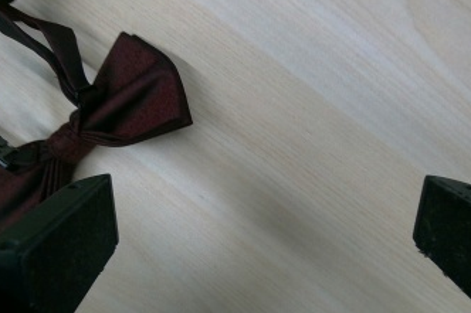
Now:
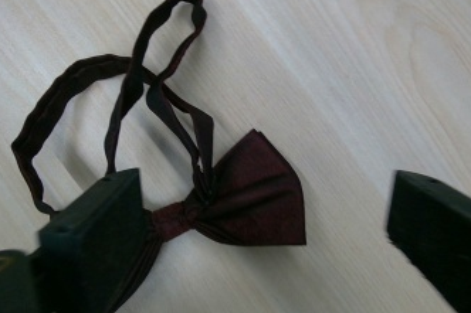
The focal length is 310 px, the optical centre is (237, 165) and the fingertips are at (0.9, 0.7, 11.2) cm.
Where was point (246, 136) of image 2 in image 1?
[117, 41]
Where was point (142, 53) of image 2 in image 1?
out of view
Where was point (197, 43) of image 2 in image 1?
out of view
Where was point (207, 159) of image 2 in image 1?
[75, 69]
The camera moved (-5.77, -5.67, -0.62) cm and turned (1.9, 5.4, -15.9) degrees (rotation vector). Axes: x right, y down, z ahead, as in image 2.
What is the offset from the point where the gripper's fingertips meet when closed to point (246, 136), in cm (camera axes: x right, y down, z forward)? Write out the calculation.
Match in image 1: (117, 41)
Lens distortion: small
With the camera's turn undone = (117, 41) rotated by (-1.9, -5.4, 15.9) degrees = (123, 16)
Shift in x = 123 - 246 = -123 px
Pixels from centre = 123 - 237 = -114 px
Depth = (focal length * move right - pixels from centre * move ahead) / shift = (310 * (-5.77) - (-114) * (-0.62)) / (-123) = (-1788.7 - 70.68) / (-123) = -1859.38 / (-123) = 15.1 cm
Right of the camera = (x - centre x) * depth / focal length = (246 - 237) * 15.1 / 310 = 0.4 cm
Down from the camera = (y - centre y) * depth / focal length = (136 - 165) * 15.1 / 310 = -1.4 cm
Offset = (right, down, depth) - fingertips = (0.4, -1.4, 15.1) - (0.9, 0.7, 11.2) = (-0.5, -2.1, 3.9) cm
Between the fingers? no
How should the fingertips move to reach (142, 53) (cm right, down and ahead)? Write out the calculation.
Match in image 1: out of view, so can't triangulate
Depth: about 15.3 cm
Right of the camera = (x - centre x) * depth / focal length = (142 - 237) * 15.3 / 310 = -4.7 cm
Down from the camera = (y - centre y) * depth / focal length = (53 - 165) * 15.3 / 310 = -5.5 cm
Offset = (right, down, depth) - fingertips = (-4.7, -5.5, 15.3) - (0.9, 0.7, 11.2) = (-5.6, -6.2, 4.1) cm
Between the fingers? no
